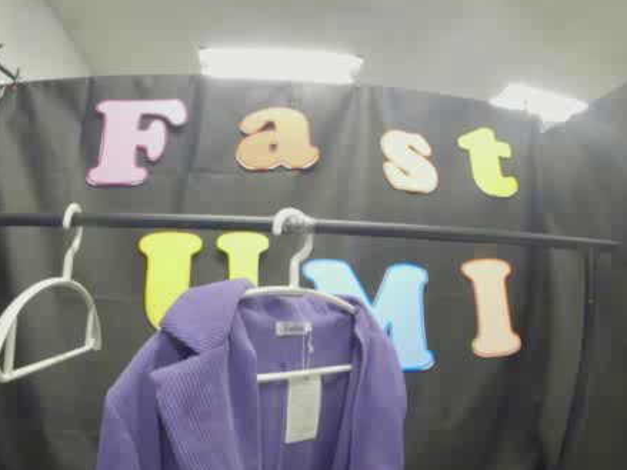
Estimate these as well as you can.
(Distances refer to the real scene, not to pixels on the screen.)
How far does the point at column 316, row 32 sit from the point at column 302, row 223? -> 2.43 m
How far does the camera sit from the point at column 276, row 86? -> 1.34 m
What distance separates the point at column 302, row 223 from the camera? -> 0.51 m
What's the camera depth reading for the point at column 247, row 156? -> 1.24 m
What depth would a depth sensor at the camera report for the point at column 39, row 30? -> 1.75 m
